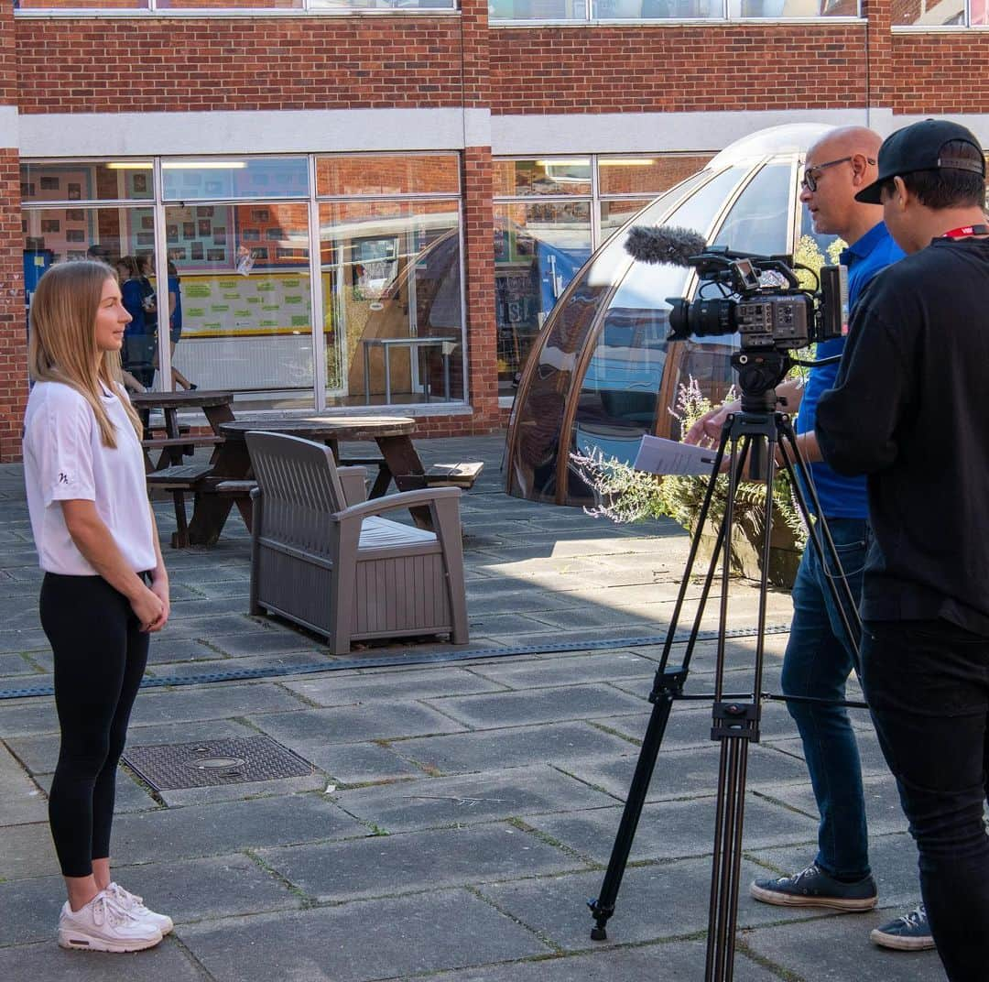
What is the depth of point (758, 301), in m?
3.459
